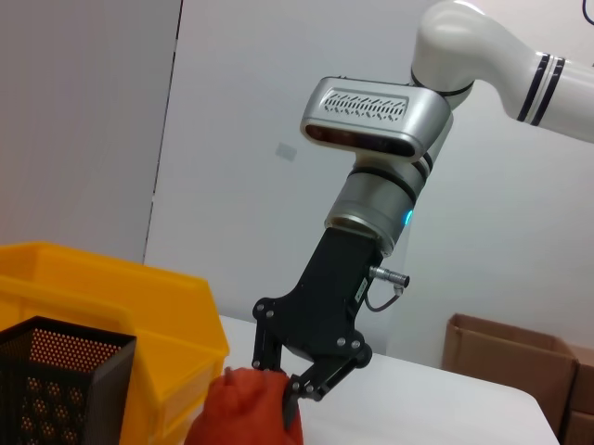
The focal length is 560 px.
1. Work out how far the point at x=421, y=292 is from the camera's viewpoint.
(a) 5.80 metres
(b) 26.74 metres
(c) 12.46 metres
(d) 2.70 metres
(d)
2. I want to know how far the point at x=288, y=49 is from the point at x=495, y=236.
(a) 2.05 metres
(b) 3.54 metres
(a)
3. What distance is the point at x=37, y=125 from the camera at?
(a) 1.19 metres
(b) 0.31 metres
(c) 2.32 metres
(d) 0.61 metres
(d)
4. Estimate the camera's range to the point at x=69, y=381.
(a) 0.17 metres
(b) 0.31 metres
(c) 0.59 metres
(b)
